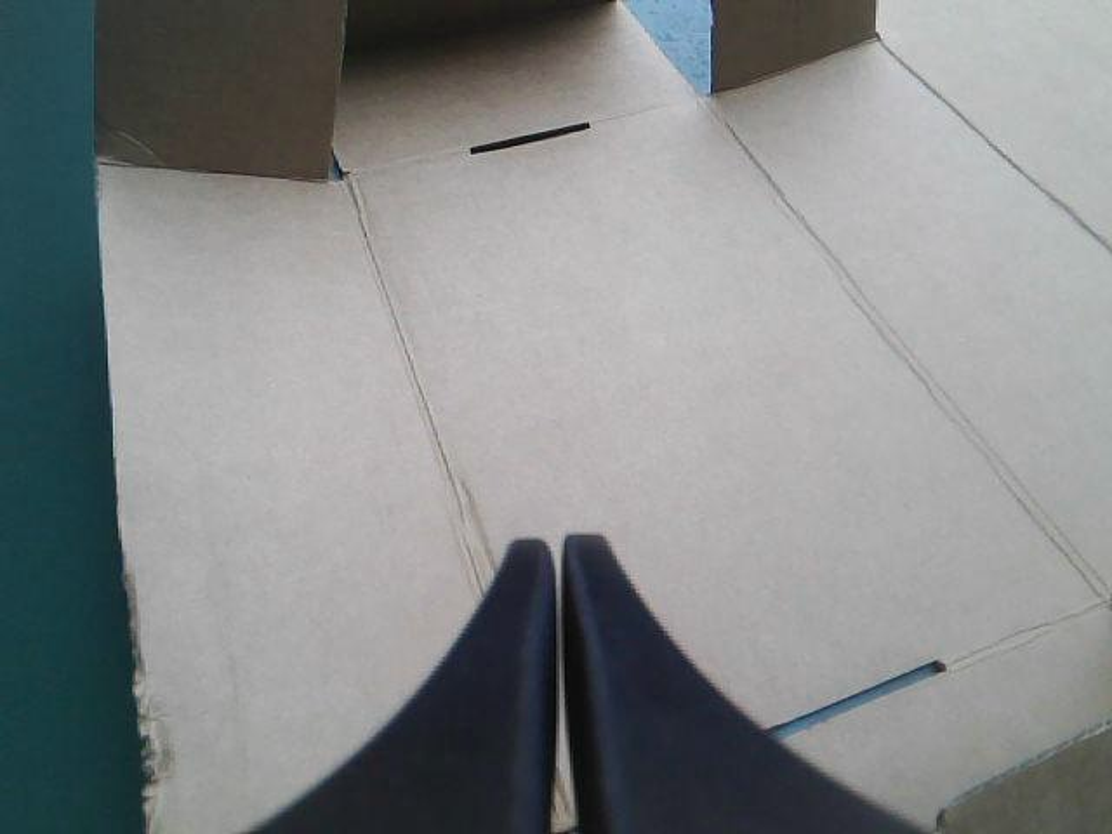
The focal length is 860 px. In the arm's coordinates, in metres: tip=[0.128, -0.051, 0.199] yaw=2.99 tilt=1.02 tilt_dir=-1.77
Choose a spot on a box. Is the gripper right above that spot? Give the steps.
Box: pixel (661, 348)
Going straight down, the gripper lands at: (524, 813)
Error right in the picture ~ 0.053 m
Error up in the picture ~ 0.161 m
Picture right, in the arm's axes = (cos(yaw), sin(yaw)) = (cos(2.99), sin(2.99)) = (-0.989, 0.151)
Picture up, in the arm's axes = (-sin(yaw), cos(yaw)) = (-0.151, -0.989)
Move = error right * picture right + error up * picture up = 0.053 * (-0.989, 0.151) + 0.161 * (-0.151, -0.989) = (-0.077, -0.151) m
Goal = tip + move = (0.128, -0.051) + (-0.077, -0.151) = (0.051, -0.202) m
Length of the move = sqrt((-0.077)**2 + (-0.151)**2) = 0.169 m
Lined up (within 0.02 m)? 0.169 >= 0.02, so no
